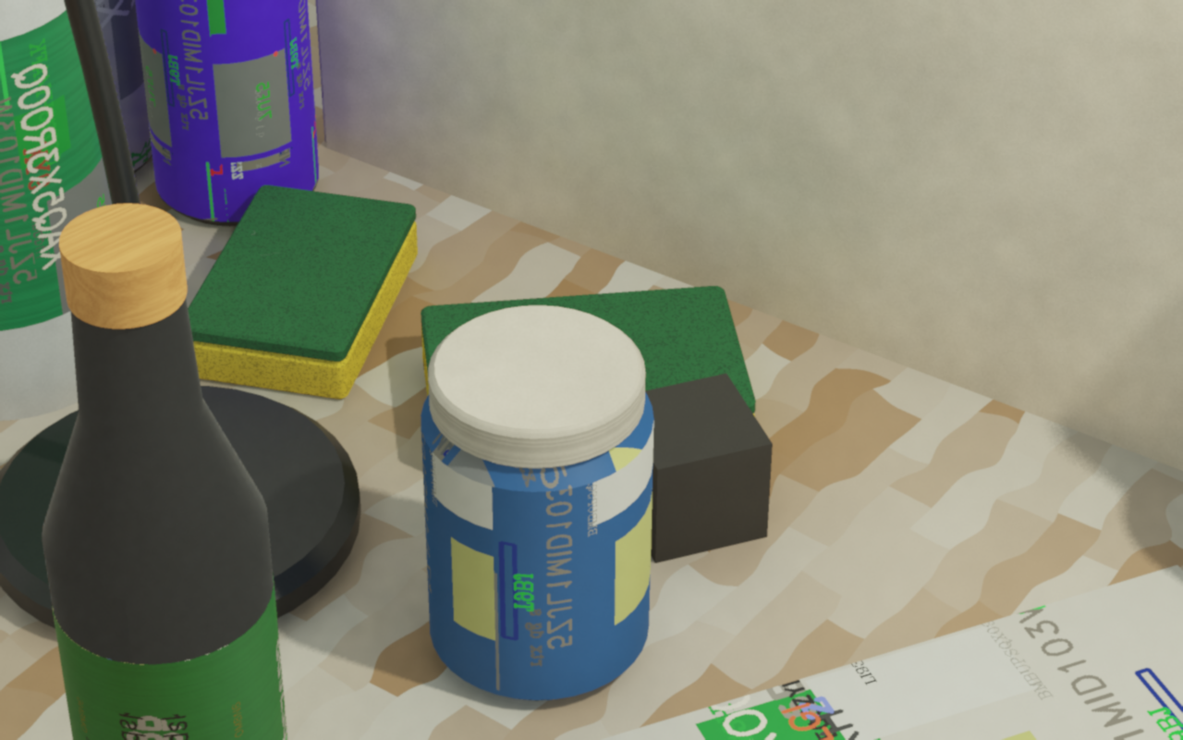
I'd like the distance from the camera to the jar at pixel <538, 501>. Roughly 0.814 m.
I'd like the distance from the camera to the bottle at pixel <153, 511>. Roughly 0.698 m.
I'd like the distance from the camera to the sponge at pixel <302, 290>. Roughly 1.009 m.
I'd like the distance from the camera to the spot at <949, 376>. Roughly 1.004 m.
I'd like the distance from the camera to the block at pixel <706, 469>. Roughly 0.908 m.
